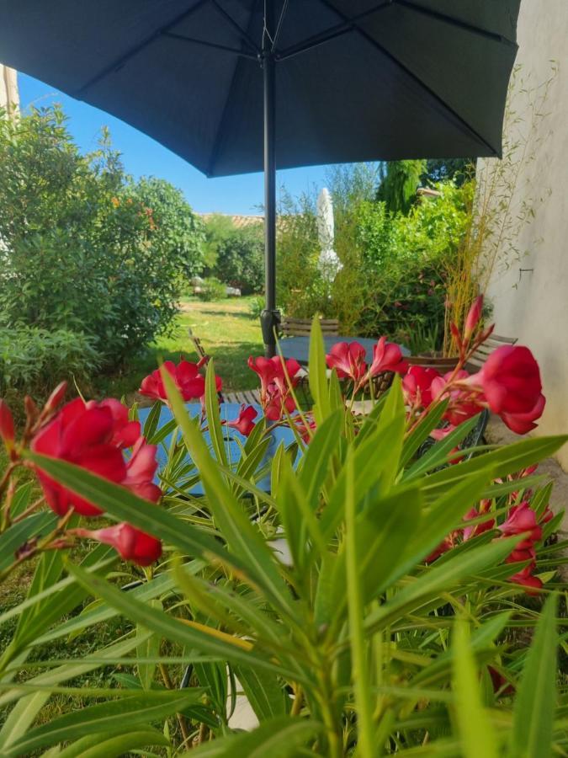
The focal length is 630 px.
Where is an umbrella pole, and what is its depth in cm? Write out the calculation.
Pixel: (268, 203)
Edge pixels: (266, 36), (271, 357)
Span in the image = √((271 - 266)² + (357 - 36)²) = 321 px
Actual span ≈ 150.0 cm
Depth = focal length × actual span / span in the image = 630 × 150.0 / 321 = 294.4 cm
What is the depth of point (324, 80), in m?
3.658
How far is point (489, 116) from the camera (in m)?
3.607
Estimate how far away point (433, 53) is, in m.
3.343
